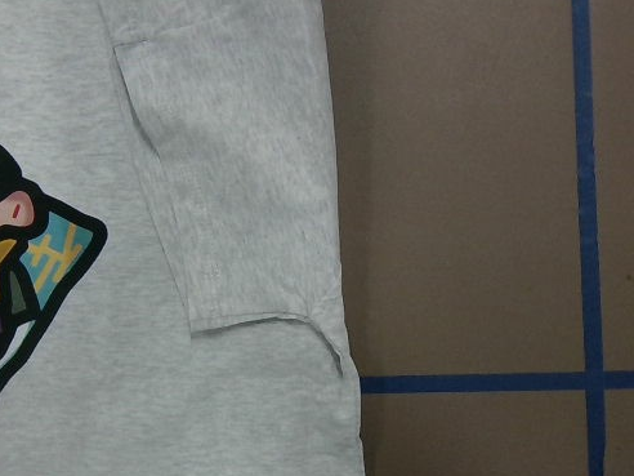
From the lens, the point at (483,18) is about 347 mm away.
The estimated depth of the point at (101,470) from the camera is 340 mm.
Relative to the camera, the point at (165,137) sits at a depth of 345 mm.
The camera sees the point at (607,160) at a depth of 340 mm.
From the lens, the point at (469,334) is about 338 mm away.
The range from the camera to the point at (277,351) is 337 mm.
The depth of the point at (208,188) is 344 mm.
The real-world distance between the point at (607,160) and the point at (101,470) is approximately 339 mm.
